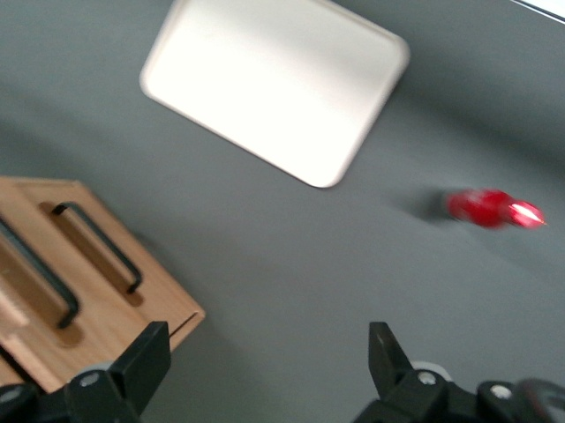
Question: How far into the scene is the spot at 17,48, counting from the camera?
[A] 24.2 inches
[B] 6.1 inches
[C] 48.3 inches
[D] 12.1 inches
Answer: [A] 24.2 inches

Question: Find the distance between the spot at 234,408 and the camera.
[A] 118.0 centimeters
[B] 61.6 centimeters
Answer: [B] 61.6 centimeters

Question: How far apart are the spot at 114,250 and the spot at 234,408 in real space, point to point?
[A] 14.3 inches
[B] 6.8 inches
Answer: [A] 14.3 inches

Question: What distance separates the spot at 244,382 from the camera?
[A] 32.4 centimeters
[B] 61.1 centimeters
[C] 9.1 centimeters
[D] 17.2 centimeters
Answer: [B] 61.1 centimeters

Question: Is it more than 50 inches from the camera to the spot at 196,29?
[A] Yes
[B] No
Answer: [B] No

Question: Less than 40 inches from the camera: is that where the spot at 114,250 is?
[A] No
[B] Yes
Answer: [B] Yes

